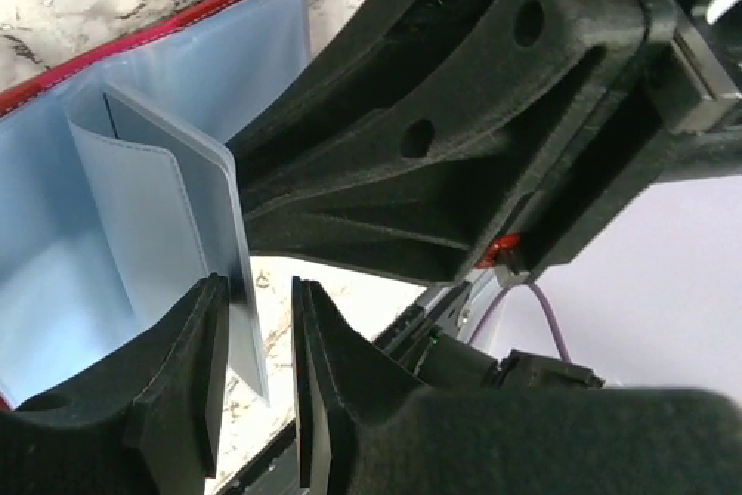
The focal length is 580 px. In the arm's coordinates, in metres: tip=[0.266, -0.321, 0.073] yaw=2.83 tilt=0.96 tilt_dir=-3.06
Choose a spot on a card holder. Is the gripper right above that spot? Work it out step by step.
Card holder: at (52, 232)
Going straight down, the gripper lands at: (259, 291)
Error right in the picture ≈ -0.026 m
Error up in the picture ≈ 0.012 m
Picture right, in the arm's axes = (cos(yaw), sin(yaw)) = (cos(2.83), sin(2.83)) = (-0.952, 0.307)
Picture up, in the arm's axes = (-sin(yaw), cos(yaw)) = (-0.307, -0.952)
Move = error right × picture right + error up × picture up = -0.026 × (-0.952, 0.307) + 0.012 × (-0.307, -0.952) = (0.021, -0.019) m
New position = tip + move = (0.266, -0.321) + (0.021, -0.019) = (0.287, -0.340) m
Length of the move = √(0.021² + (-0.019)²) = 0.028 m
Lined up (within 0.02 m)? 0.028 ≥ 0.02, so no
